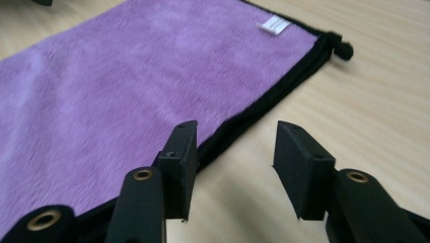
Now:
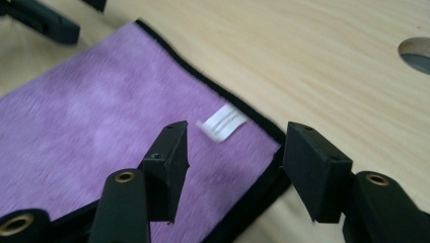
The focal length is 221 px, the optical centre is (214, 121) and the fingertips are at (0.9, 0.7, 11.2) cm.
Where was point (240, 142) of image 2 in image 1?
[289, 36]
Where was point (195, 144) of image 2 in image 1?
[256, 38]
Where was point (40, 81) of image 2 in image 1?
[124, 6]
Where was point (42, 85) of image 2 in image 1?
[126, 8]
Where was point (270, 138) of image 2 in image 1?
[310, 33]
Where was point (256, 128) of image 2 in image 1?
[299, 27]
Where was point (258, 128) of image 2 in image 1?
[300, 27]
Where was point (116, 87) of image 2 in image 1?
[185, 10]
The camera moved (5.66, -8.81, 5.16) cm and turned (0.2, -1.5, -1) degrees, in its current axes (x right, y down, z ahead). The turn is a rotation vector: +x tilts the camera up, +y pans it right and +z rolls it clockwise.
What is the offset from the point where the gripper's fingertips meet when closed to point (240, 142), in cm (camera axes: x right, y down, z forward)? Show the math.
Match in image 1: (289, 36)
Lens distortion: small
Corrected for the turn = (289, 36) rotated by (-0.2, 1.5, 1) degrees = (297, 37)
Shift in y = 37 − 142 = -105 px
Pixels from centre = 37 − 121 = -84 px
Depth = (focal length × move down − pixels from centre × move ahead) / shift = (221 × (-8.81) − (-84) × 5.16) / (-105) = (-1947.01 − (-433.44)) / (-105) = -1513.57 / (-105) = 14.4 cm
Right of the camera = (x − centre x) × depth / focal length = (240 − 214) × 14.4 / 221 = 1.7 cm
Down from the camera = (y − centre y) × depth / focal length = (142 − 121) × 14.4 / 221 = 1.4 cm
Offset = (right, down, depth) − fingertips = (1.7, 1.4, 14.4) − (0.9, 0.7, 11.2) = (0.8, 0.7, 3.2) cm
Would closing now pinch that exact spot? no
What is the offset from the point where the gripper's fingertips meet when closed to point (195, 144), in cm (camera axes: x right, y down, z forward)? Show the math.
Match in image 1: (256, 38)
Lens distortion: small
Corrected for the turn = (256, 38) rotated by (-0.2, 1.5, 1) degrees = (263, 39)
Shift in y = 39 − 144 = -105 px
Pixels from centre = 39 − 121 = -82 px
Depth = (focal length × move down − pixels from centre × move ahead) / shift = (221 × (-8.81) − (-82) × 5.16) / (-105) = (-1947.01 − (-423.12)) / (-105) = -1523.89 / (-105) = 14.5 cm
Right of the camera = (x − centre x) × depth / focal length = (195 − 214) × 14.5 / 221 = -1.2 cm
Down from the camera = (y − centre y) × depth / focal length = (144 − 121) × 14.5 / 221 = 1.5 cm
Offset = (right, down, depth) − fingertips = (-1.2, 1.5, 14.5) − (0.9, 0.7, 11.2) = (-2.1, 0.8, 3.3) cm
Would closing now pinch that exact spot? no
